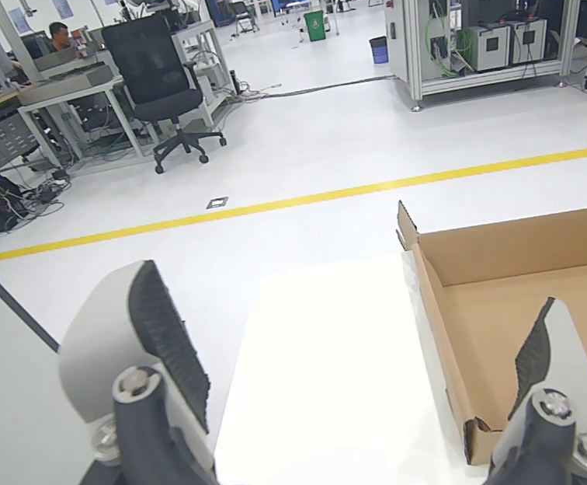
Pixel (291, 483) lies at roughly 0.28 m from the camera.
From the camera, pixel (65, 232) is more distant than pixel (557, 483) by 2.61 m.
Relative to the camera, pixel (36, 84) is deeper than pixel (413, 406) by 3.43 m.
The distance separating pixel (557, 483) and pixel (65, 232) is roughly 3.05 m.
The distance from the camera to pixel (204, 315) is 1.61 m.
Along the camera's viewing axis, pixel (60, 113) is 3.88 m out.
